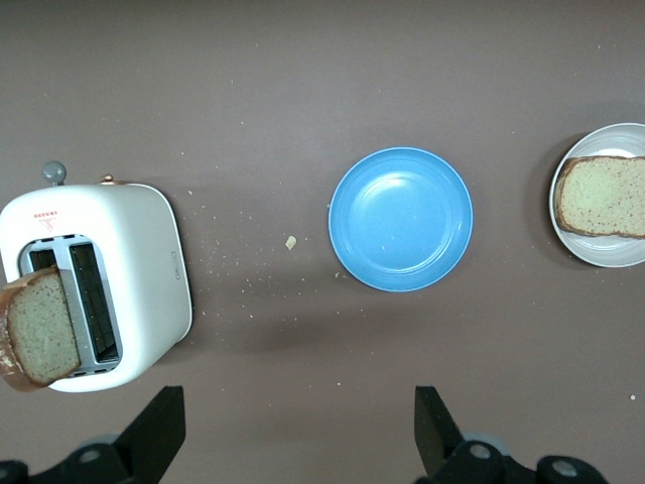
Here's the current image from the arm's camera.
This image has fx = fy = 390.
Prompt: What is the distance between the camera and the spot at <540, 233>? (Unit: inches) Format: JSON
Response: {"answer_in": 22.2}

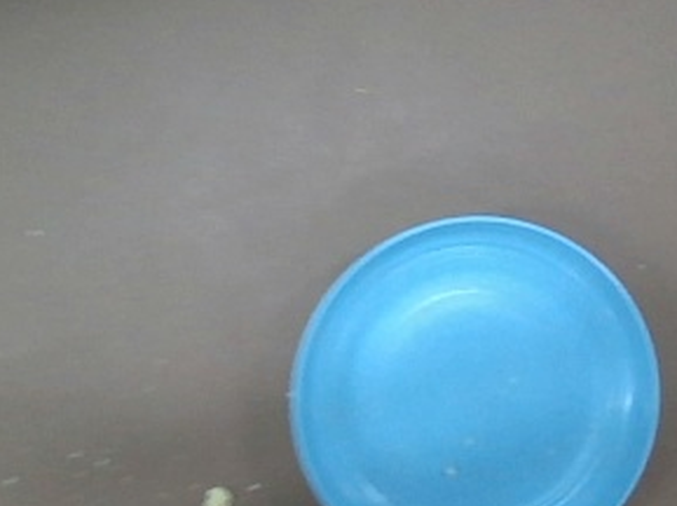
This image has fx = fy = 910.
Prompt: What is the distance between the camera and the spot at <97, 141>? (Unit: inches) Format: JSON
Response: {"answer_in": 19.9}

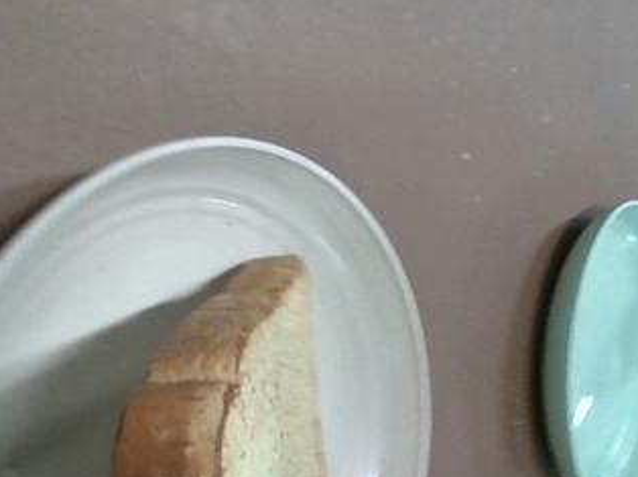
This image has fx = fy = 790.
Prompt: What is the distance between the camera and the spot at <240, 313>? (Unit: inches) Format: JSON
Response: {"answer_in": 7.1}

